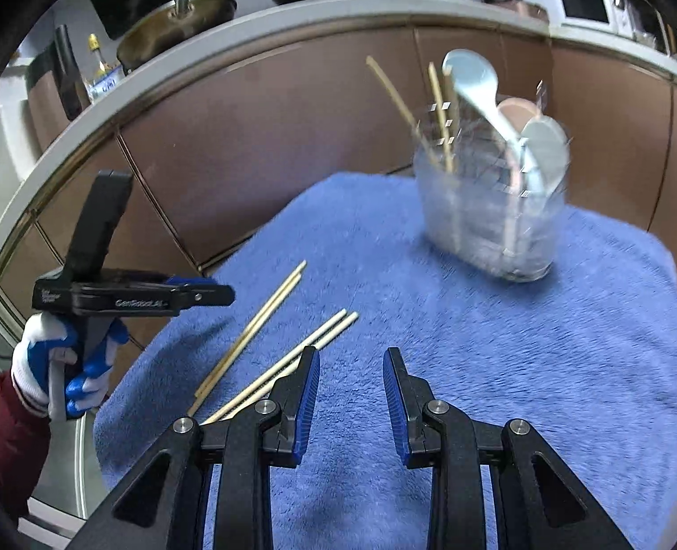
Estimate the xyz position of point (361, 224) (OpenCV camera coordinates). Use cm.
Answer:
(3.0, -6.5, 35.2)

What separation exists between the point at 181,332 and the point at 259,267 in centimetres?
13.5

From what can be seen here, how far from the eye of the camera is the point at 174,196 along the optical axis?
404 mm

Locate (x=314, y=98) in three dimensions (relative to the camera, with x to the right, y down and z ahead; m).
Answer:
(-0.043, -0.304, 0.403)

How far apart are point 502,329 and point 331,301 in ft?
0.53

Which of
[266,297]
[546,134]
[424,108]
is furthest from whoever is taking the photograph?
[424,108]

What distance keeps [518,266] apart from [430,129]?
13.9 centimetres

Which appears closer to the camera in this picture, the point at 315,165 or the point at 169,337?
the point at 169,337

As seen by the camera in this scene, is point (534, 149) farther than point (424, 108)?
No

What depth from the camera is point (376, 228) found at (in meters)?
0.34

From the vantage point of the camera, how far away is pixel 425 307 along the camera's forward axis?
9.09 inches

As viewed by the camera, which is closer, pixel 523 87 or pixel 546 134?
pixel 546 134

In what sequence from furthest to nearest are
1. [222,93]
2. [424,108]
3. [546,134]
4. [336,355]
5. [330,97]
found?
[424,108]
[330,97]
[222,93]
[336,355]
[546,134]

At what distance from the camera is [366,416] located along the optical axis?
0.580 ft

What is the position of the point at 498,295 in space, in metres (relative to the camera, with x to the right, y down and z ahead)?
(0.140, 0.017, 0.213)

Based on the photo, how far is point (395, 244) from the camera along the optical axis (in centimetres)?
30.4

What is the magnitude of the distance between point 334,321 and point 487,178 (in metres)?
0.18

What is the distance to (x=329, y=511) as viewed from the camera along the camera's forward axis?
13.1cm

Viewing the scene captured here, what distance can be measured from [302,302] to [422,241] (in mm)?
146

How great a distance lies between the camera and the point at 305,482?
150 millimetres

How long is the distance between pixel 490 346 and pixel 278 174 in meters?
0.43

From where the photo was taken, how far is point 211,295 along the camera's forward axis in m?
0.22

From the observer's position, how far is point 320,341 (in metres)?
0.23
